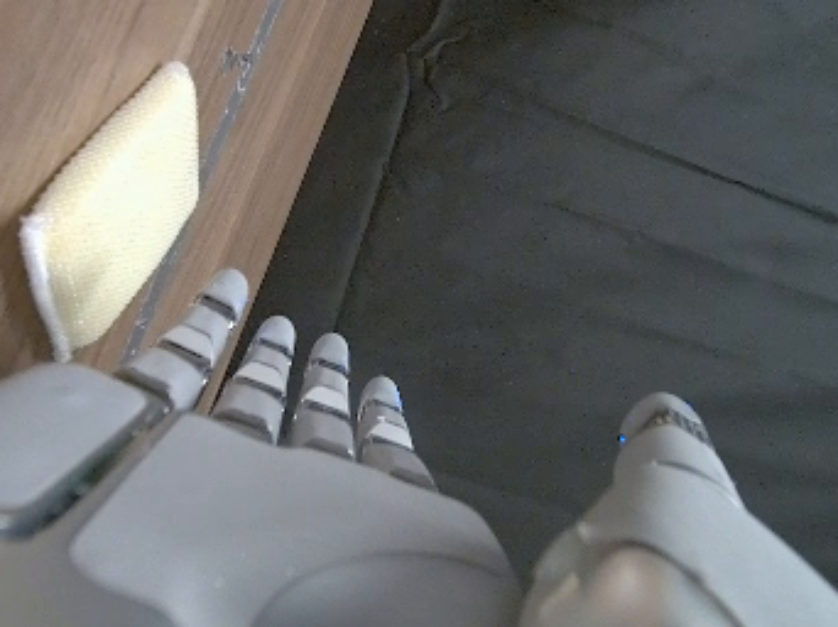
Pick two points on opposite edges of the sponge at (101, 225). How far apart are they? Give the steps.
Actual span ≈ 10.6 cm
Endpoints: (37, 310), (197, 102)
Span in the image = √((197 - 37)² + (310 - 102)²) = 262 px
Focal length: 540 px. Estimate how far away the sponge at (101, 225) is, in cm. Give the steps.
Distance from the camera = focal length × actual span / span in the image = 540 × 10.6 / 262 = 21.8 cm
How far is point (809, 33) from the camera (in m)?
0.61
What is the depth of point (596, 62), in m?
0.60
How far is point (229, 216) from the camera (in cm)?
39.8
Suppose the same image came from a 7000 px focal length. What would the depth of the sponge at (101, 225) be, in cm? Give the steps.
Distance from the camera = focal length × actual span / span in the image = 7000 × 10.6 / 262 = 283.2 cm
